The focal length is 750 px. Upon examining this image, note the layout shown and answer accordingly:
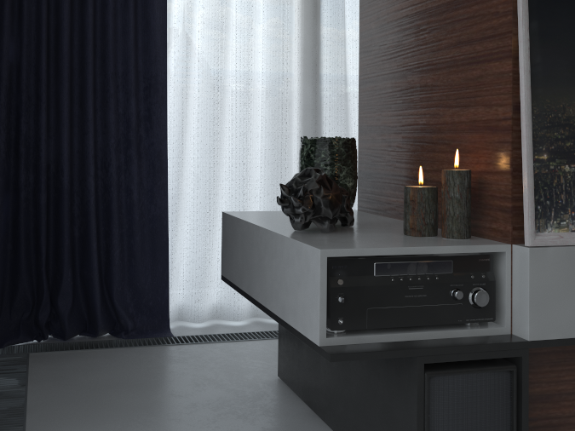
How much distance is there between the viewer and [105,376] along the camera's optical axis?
2.32 m

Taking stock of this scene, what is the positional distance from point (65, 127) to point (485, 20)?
1.56m

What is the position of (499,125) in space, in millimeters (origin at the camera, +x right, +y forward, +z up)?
(458, 1638, 195)

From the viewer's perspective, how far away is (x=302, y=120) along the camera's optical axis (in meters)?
3.06

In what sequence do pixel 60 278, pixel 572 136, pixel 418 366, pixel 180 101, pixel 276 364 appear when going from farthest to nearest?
pixel 180 101
pixel 60 278
pixel 276 364
pixel 572 136
pixel 418 366

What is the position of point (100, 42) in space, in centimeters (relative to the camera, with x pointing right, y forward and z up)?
(-69, 270, 64)

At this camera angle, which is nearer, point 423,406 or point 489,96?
point 423,406

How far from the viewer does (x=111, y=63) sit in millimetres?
2667

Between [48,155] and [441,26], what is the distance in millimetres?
1526

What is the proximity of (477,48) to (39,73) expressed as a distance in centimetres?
157

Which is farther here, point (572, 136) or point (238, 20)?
point (238, 20)

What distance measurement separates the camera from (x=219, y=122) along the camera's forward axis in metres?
2.90

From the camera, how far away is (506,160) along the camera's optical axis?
5.32 ft

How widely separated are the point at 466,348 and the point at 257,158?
5.35ft

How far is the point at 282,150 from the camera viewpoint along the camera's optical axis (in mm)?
2985

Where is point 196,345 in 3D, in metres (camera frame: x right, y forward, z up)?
(-0.32, 2.70, -0.45)

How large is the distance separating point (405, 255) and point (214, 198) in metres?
1.42

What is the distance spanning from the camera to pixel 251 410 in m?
2.08

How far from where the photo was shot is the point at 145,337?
276 centimetres

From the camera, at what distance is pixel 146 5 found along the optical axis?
271 cm

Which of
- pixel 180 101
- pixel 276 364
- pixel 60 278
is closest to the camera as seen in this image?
pixel 276 364

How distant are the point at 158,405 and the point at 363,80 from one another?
1109 mm

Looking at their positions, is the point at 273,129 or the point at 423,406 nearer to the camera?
the point at 423,406
